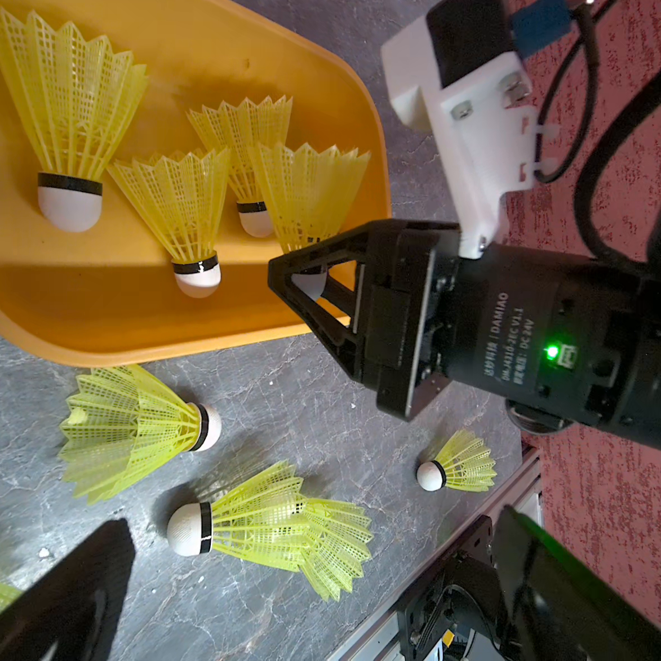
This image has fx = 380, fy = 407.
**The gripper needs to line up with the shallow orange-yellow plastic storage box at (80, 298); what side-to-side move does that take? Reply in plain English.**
Estimate: 124 millimetres left.

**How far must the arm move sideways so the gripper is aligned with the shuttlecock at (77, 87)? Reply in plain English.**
For the shuttlecock at (77, 87): 100 millimetres left.

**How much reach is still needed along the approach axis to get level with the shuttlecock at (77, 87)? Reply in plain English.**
Approx. 123 millimetres.

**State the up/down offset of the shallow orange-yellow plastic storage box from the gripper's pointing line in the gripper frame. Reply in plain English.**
That's 7 millimetres up, gripper frame.

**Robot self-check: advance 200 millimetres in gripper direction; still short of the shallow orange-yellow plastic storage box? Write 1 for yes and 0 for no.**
0

